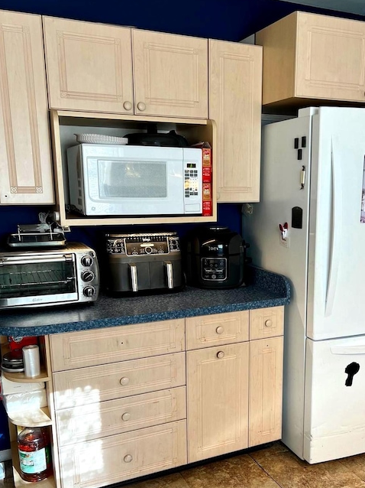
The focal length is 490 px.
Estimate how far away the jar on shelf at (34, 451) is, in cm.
215.2
